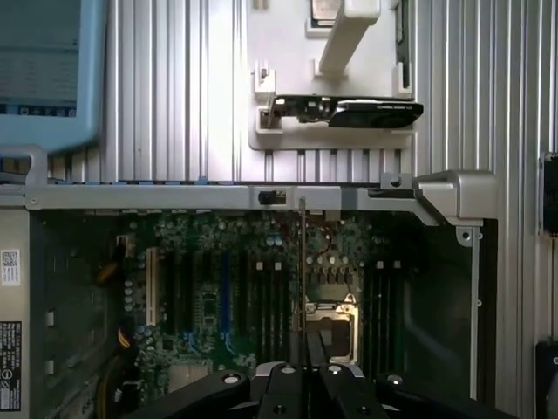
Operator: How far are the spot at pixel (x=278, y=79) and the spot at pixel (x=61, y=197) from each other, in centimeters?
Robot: 27.3 cm
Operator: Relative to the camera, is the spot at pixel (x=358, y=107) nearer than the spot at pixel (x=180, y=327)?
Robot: yes
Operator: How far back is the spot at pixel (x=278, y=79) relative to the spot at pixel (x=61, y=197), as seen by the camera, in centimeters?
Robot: 17.1 cm
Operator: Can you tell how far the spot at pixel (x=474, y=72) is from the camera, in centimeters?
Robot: 42.9 cm
